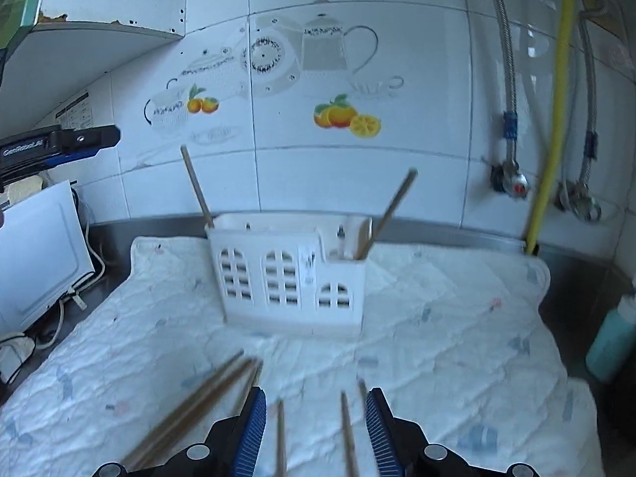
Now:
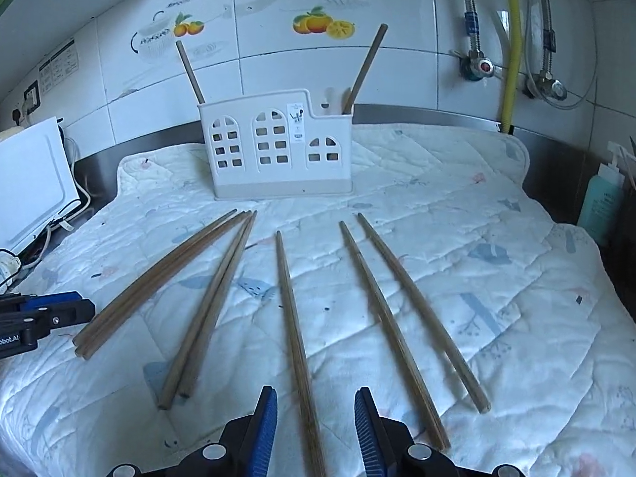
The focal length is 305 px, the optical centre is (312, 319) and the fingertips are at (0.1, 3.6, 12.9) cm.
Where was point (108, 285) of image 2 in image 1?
[121, 426]
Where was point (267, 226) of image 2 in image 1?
[272, 384]
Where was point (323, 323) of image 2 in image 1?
out of view
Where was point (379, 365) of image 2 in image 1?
out of view
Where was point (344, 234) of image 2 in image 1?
[344, 412]
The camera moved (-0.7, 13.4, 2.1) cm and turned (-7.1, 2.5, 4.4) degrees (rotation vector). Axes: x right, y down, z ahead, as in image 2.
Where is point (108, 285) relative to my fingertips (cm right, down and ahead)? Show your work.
Same point in image 1: (121, 426)
Lens distortion: too large to triangulate
Estimated depth ≈ 25.5 cm
Right of the camera ≈ -20.6 cm
Down from the camera ≈ -3.5 cm
Offset = (right, down, depth) - fingertips = (-20.6, -3.5, 25.5) - (0.1, 3.6, 12.9) = (-20.7, -7.1, 12.6) cm
Is that point where the fingertips would close? no
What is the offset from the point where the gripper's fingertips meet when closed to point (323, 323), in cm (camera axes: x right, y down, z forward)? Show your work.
Same point in image 1: out of view, so can't triangulate
Estimated depth ≈ 19.6 cm
Right of the camera = (x - centre x) × depth / focal length = (323 - 312) × 19.6 / 305 = 0.7 cm
Down from the camera = (y - centre y) × depth / focal length = (323 - 319) × 19.6 / 305 = 0.3 cm
Offset = (right, down, depth) - fingertips = (0.7, 0.3, 19.6) - (0.1, 3.6, 12.9) = (0.6, -3.3, 6.7) cm
Is that point where the fingertips would close? no
